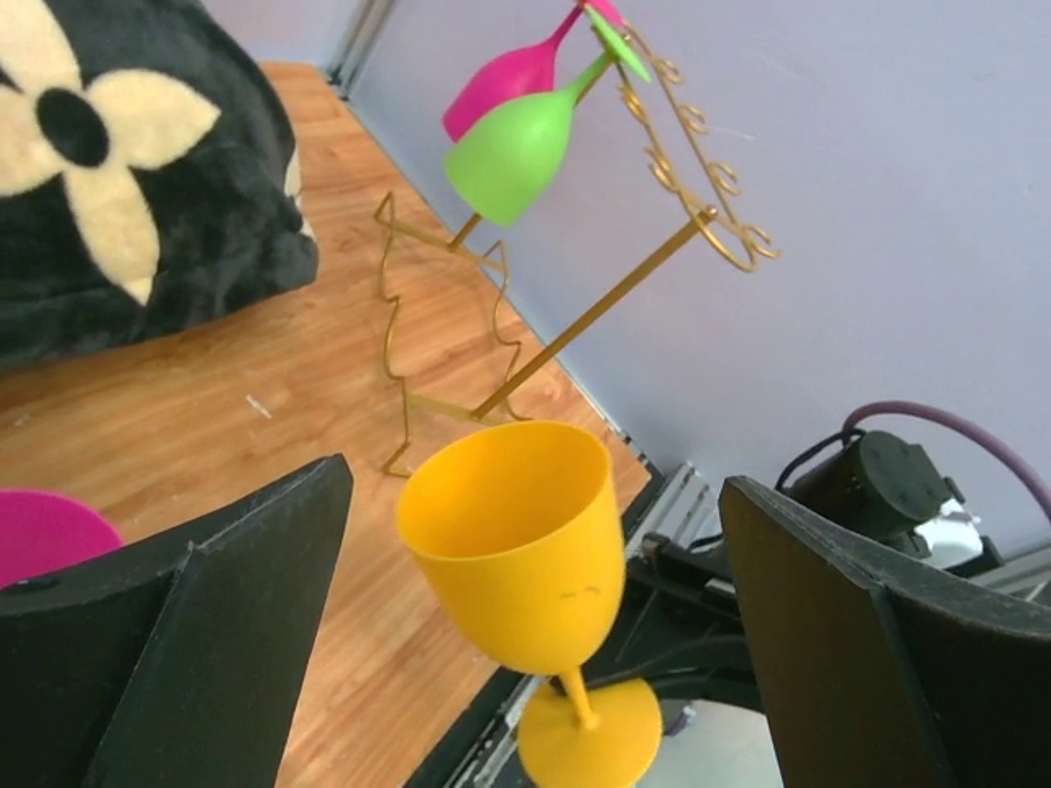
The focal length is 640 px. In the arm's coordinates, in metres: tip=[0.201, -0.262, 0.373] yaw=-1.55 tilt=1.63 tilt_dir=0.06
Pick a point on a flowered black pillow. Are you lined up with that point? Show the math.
Flowered black pillow: at (151, 217)
Where the gripper would land if it went straight down: (173, 782)
Offset right in the image ≈ -0.141 m
Offset up in the image ≈ 0.223 m
Image right, in the arm's axes = (cos(yaw), sin(yaw)) = (cos(-1.55), sin(-1.55)) = (0.021, -1.000)
Image up, in the arm's axes = (-sin(yaw), cos(yaw)) = (1.000, 0.021)
Move = offset right × image right + offset up × image up = -0.141 × (0.021, -1.000) + 0.223 × (1.000, 0.021) = (0.220, 0.146) m
Target = tip + move = (0.201, -0.262) + (0.220, 0.146) = (0.421, -0.116) m
Distance to move = √(0.220² + 0.146²) = 0.264 m
Lined up (within 0.02 m)? 0.264 ≥ 0.02, so no
